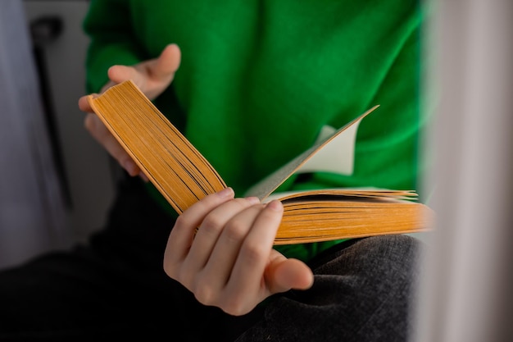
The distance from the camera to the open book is 17.3 inches.
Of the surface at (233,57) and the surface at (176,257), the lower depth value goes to the surface at (176,257).
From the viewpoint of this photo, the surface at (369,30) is 21.6 inches away.
